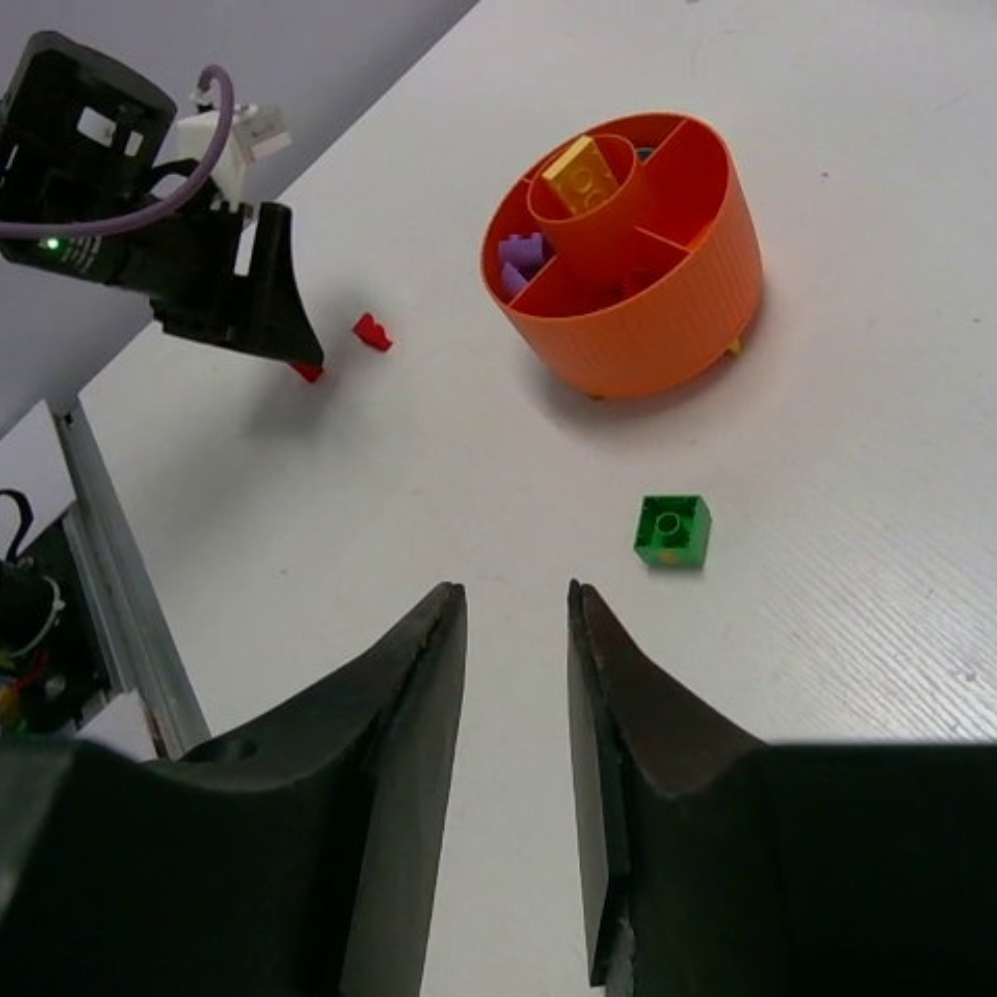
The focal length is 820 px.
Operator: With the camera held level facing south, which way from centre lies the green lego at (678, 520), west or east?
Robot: west
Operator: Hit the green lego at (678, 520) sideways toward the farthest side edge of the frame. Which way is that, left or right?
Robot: left
